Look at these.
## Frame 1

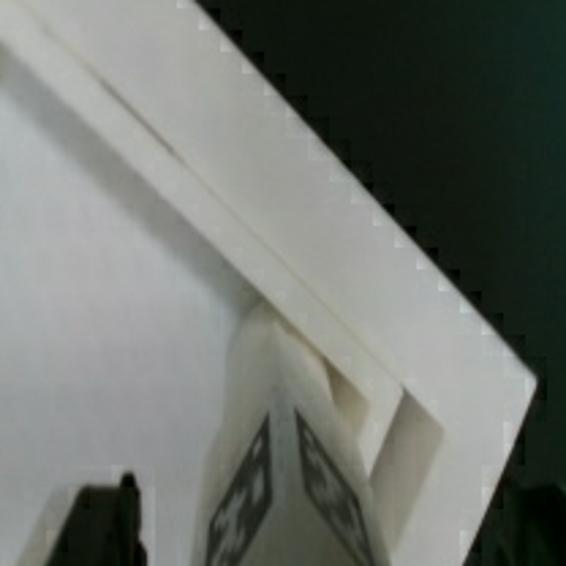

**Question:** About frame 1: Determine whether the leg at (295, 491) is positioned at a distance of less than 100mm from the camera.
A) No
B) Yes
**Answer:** B

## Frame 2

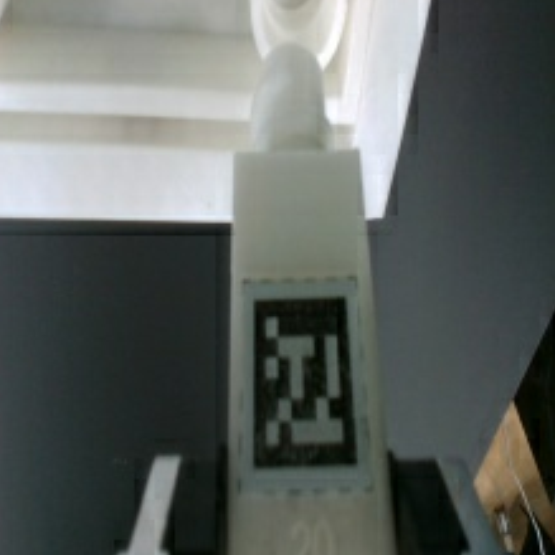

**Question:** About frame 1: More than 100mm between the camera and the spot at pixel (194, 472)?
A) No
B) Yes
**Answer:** B

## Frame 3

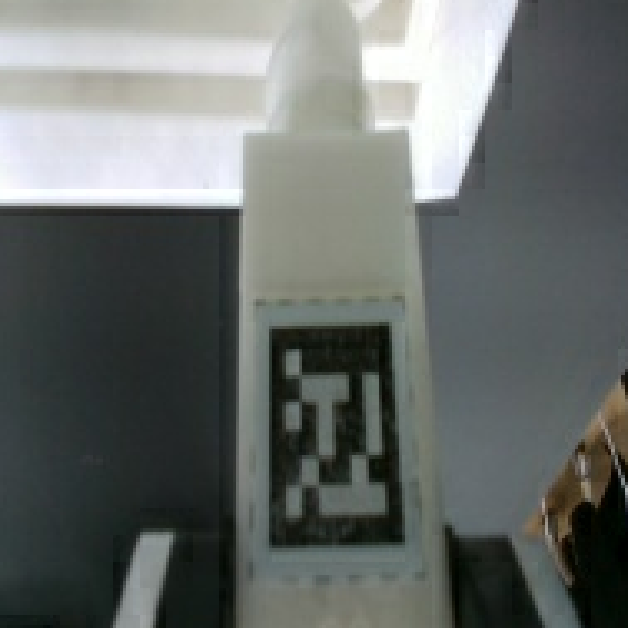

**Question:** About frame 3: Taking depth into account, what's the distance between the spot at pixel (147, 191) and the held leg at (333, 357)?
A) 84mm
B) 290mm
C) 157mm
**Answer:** A

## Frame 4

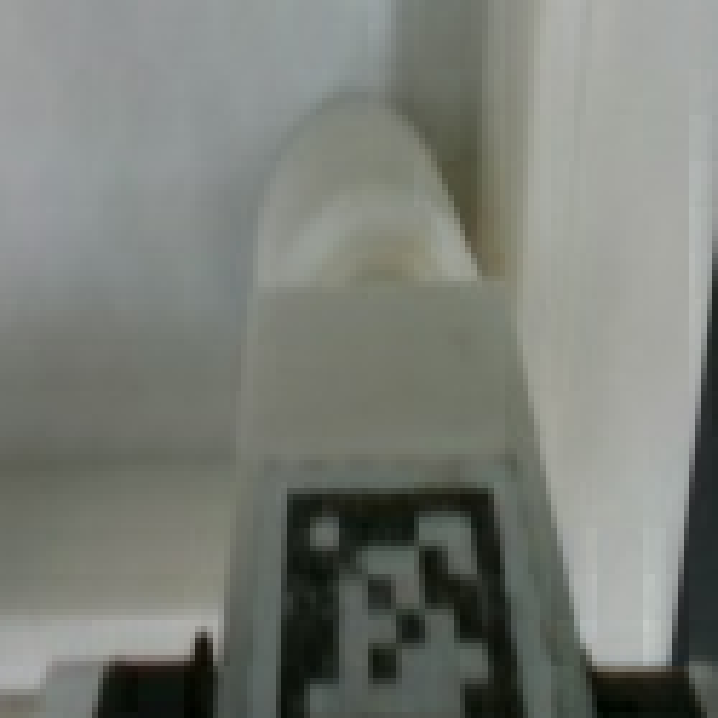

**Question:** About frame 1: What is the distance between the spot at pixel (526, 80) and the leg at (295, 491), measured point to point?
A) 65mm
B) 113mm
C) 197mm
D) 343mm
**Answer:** B

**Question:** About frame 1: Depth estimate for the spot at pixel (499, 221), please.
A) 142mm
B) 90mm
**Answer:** A

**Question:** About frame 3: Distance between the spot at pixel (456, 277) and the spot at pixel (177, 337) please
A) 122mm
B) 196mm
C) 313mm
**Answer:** A

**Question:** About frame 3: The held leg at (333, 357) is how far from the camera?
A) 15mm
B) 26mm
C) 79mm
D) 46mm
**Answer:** C

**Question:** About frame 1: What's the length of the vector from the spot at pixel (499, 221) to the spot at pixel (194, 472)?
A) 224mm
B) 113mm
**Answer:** B

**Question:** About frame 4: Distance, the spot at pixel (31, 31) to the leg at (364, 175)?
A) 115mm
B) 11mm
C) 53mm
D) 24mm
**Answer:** C

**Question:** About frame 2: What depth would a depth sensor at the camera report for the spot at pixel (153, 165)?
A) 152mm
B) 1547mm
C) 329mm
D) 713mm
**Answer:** A

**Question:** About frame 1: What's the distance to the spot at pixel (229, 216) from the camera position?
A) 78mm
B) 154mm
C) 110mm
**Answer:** C

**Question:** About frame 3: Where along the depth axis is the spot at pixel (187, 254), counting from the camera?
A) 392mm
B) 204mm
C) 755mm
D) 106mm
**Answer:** B

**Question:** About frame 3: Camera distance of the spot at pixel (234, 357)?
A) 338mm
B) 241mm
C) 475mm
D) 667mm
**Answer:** B

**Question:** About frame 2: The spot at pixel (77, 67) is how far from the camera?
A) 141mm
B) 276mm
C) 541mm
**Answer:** A

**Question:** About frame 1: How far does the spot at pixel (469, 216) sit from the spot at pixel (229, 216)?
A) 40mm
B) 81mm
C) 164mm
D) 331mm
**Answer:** B

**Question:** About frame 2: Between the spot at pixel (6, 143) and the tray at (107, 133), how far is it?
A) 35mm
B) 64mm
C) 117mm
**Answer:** A

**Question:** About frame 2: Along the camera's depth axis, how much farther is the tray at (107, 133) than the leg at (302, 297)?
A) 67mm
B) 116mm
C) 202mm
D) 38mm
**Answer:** A

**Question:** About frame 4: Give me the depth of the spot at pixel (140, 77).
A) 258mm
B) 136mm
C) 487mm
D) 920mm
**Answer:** B

